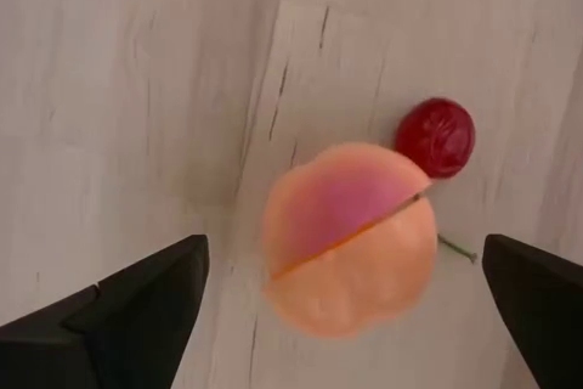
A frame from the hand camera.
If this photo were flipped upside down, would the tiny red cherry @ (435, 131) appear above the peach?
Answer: No.
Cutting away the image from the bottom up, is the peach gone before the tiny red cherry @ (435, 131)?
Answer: Yes.
